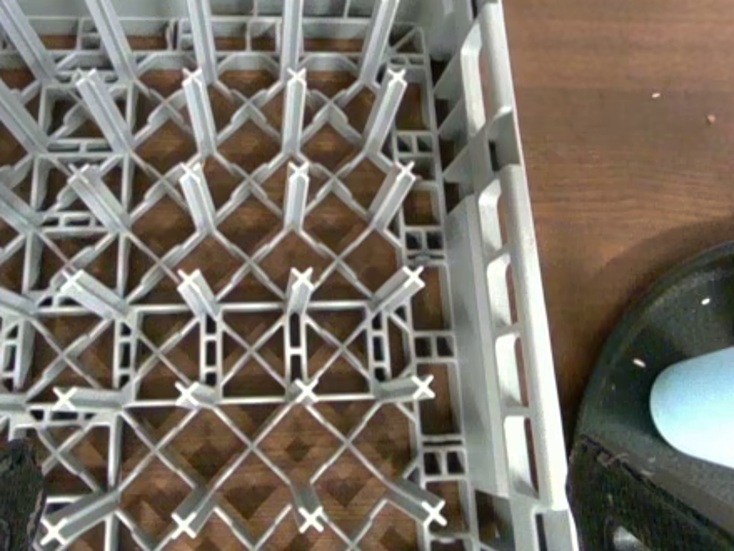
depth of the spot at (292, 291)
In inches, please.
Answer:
10.7 in.
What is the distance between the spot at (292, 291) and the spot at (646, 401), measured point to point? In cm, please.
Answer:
24.4 cm.
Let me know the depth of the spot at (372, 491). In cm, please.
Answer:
31.6 cm.
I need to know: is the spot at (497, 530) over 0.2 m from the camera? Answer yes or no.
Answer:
Yes.
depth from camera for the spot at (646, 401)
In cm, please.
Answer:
36.3 cm.
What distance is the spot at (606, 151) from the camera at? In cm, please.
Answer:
41.1 cm.
